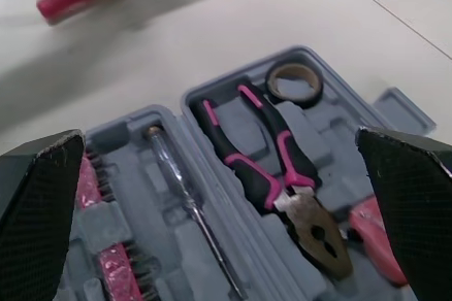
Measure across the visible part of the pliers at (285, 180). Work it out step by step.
True size ≈ 4.9 cm
Opposite edges: (252, 203), (312, 163)
Size in the image = sqrt((312 - 252)^2 + (203 - 163)^2) = 72 px
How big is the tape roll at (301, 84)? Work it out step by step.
True size ≈ 4.4 cm
Opposite edges: (268, 73), (322, 92)
Size in the image = sqrt((322 - 268)^2 + (92 - 73)^2) = 57 px
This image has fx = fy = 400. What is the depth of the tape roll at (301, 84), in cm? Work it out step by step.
Depth = focal length * true size / size in the image = 400 * 4.4 / 57 = 30.9 cm
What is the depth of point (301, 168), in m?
0.266
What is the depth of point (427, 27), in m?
0.353
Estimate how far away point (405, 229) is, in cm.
8.2
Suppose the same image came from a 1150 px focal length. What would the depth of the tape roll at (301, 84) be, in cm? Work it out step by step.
Depth = focal length * true size / size in the image = 1150 * 4.4 / 57 = 88.8 cm
